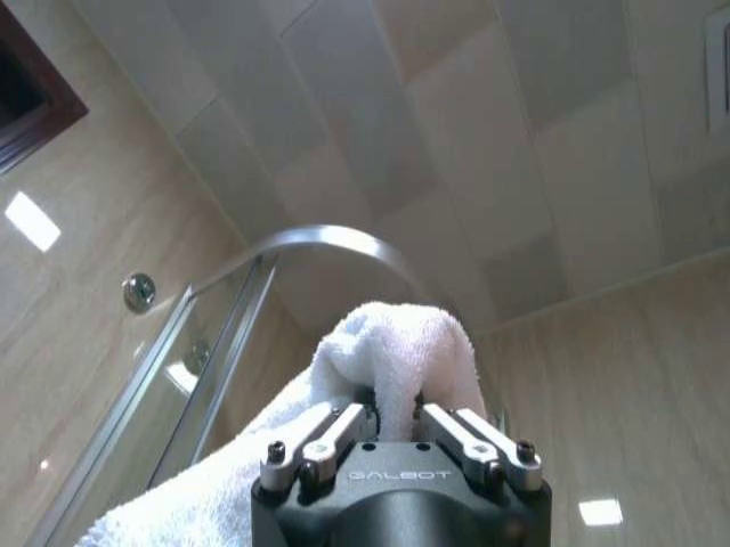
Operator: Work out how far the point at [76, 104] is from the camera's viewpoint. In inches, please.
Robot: 49.6 inches.
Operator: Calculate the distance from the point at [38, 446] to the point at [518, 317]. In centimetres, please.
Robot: 156.8 centimetres.
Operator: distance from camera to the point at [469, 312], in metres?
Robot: 1.528 metres.
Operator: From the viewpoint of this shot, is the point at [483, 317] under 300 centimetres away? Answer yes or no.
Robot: Yes.
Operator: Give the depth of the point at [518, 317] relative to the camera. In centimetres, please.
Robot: 149.0 centimetres.
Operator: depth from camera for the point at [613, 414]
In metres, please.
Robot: 1.121 metres.
